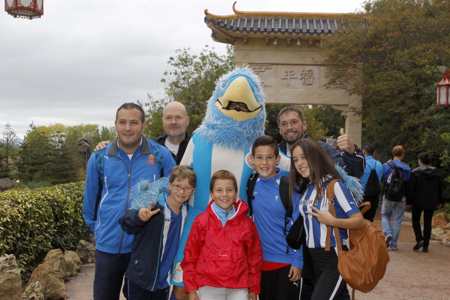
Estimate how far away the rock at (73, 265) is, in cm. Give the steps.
Opposite edges: (71, 250), (74, 276)
Real size ~ 36.3 cm
Size in the image = sqrt((74 - 71)**2 + (276 - 250)**2) = 26 px
Focal length ~ 430 px
Depth = focal length * real size / size in the image = 430 * 36.3 / 26 = 600.3 cm
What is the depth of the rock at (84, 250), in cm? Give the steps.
Opposite edges: (83, 240), (83, 263)
Real size ~ 37.6 cm
Size in the image = 263 - 240 = 23 px
Depth = focal length * real size / size in the image = 430 * 37.6 / 23 = 703.0 cm
